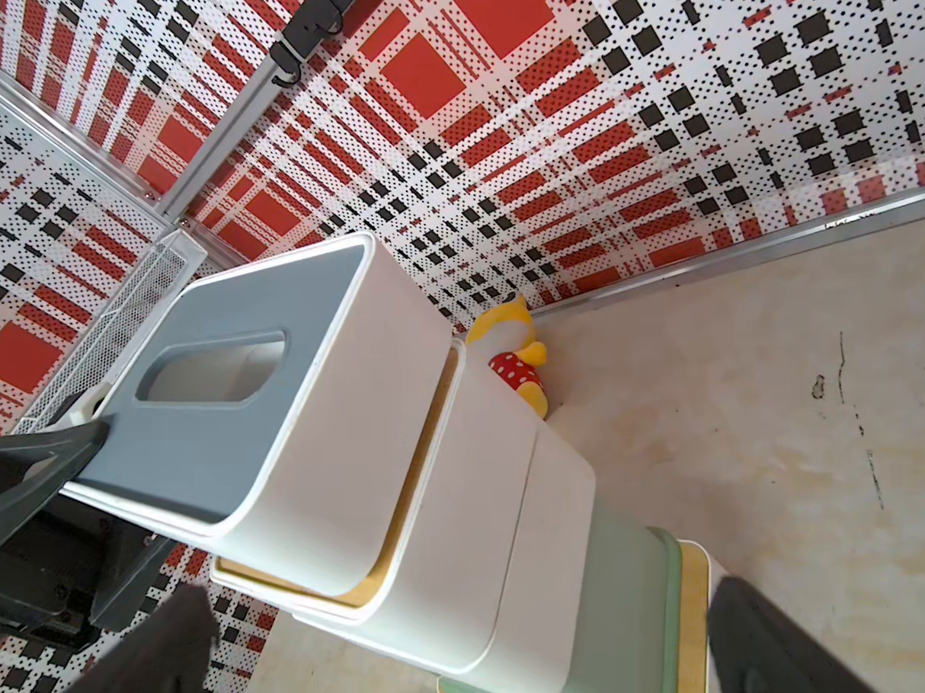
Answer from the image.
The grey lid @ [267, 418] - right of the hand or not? no
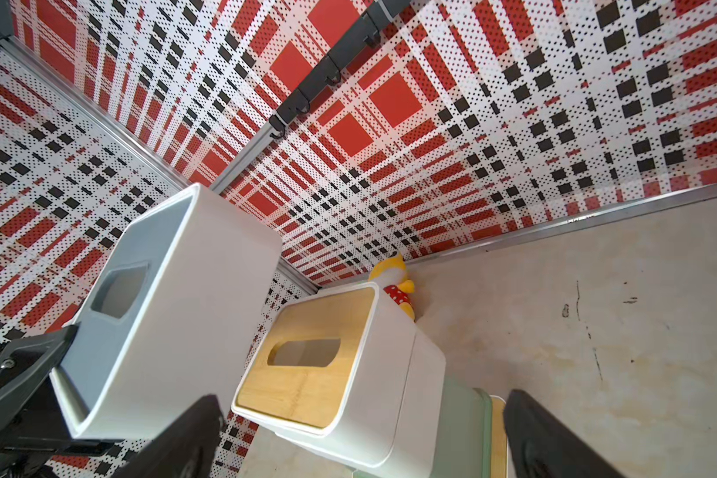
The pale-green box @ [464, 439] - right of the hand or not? yes
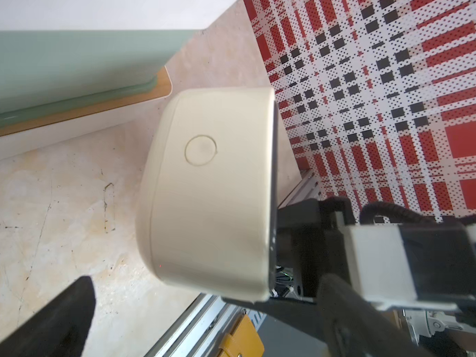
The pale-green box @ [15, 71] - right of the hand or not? no
